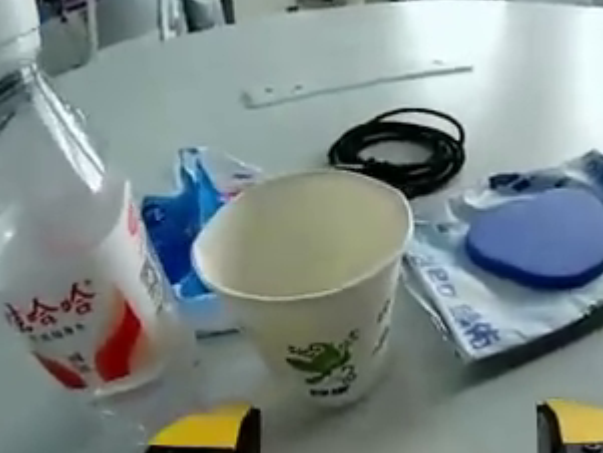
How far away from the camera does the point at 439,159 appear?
298mm

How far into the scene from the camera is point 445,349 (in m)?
0.185

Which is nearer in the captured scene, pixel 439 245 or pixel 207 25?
pixel 439 245

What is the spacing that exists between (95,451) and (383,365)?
146mm

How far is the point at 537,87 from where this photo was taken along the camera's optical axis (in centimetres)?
43.8

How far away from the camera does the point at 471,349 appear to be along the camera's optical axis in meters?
0.165

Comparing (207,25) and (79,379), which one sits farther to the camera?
(207,25)

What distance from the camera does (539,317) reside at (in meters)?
0.177

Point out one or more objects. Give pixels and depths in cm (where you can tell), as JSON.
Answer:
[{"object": "clear water bottle", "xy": [55, 223]}, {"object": "paper cup", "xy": [305, 279], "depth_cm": 17.1}, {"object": "long white strip", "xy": [353, 85], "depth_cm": 47.2}, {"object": "blue disc", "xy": [547, 241], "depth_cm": 21.4}, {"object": "black cable coil", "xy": [397, 147]}, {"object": "blue packet", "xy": [185, 203]}]

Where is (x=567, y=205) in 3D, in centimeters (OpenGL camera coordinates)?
(17.2, 1.5, -23.7)

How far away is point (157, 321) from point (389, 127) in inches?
11.24

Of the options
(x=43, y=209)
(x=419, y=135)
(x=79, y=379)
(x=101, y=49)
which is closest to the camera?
(x=43, y=209)

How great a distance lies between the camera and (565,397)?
0.493 feet

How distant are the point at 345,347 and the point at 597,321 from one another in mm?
143

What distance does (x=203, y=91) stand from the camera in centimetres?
52.8

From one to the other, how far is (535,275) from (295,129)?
0.856 ft

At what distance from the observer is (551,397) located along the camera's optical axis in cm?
15.2

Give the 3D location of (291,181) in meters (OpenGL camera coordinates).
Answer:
(-0.004, 0.017, -0.165)
